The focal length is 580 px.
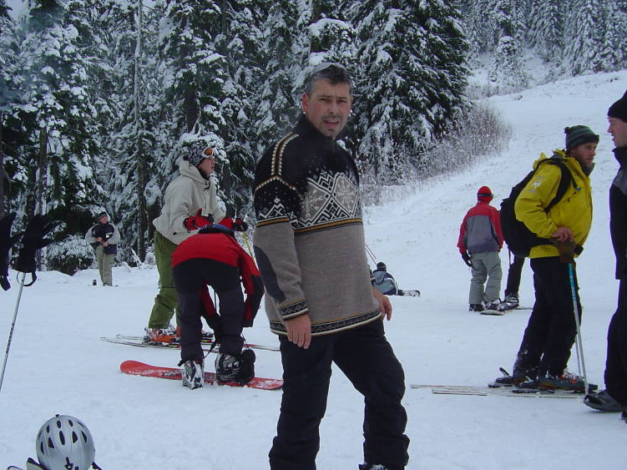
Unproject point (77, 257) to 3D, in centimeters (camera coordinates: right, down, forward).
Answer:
(-954, 91, 2265)

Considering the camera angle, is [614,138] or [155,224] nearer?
[614,138]

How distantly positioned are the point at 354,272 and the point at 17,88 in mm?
18272

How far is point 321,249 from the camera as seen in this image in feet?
8.61

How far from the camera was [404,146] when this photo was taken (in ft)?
90.3

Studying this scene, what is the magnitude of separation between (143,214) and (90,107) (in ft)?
20.5

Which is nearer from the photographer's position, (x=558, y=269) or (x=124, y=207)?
(x=558, y=269)

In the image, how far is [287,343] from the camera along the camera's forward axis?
103 inches

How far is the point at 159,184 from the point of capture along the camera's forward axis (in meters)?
24.9

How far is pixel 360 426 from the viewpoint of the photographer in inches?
154

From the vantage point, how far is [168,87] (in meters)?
21.6

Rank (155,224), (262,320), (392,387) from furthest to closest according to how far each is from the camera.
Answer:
(262,320) > (155,224) > (392,387)

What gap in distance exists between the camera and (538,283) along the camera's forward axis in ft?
15.6

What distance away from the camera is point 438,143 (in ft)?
92.9

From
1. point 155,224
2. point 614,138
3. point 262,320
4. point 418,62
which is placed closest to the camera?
point 614,138

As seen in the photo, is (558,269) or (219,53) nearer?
(558,269)

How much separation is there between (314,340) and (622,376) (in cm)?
261

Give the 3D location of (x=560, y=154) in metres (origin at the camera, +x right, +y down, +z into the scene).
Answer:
(1.97, -0.64, 4.74)

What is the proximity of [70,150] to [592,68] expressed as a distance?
69.7 metres

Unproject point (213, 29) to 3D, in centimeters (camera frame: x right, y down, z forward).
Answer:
(-395, -808, 2245)

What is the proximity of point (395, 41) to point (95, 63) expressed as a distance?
13.7 metres

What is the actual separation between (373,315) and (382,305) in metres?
0.19

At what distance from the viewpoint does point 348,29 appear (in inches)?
900
